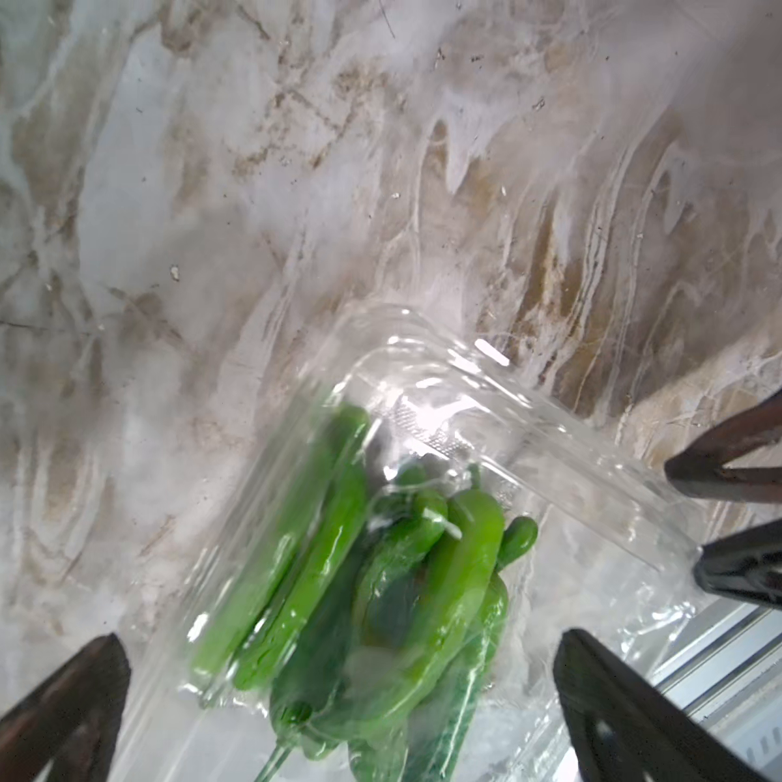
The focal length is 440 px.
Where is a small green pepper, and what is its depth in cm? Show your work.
Position in the image: (339, 441)
Endpoints: (195, 684), (359, 408)
Size in pixels = sqrt((359 - 195)^2 + (684 - 408)^2) = 321 px
Physical size: about 12.1 cm
Depth = focal length * physical size / size in pixels = 440 * 12.1 / 321 = 16.6 cm
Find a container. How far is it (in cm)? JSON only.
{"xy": [600, 577], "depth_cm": 20.9}
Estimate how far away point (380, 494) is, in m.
0.162
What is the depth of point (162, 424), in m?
0.148
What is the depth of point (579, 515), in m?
0.197
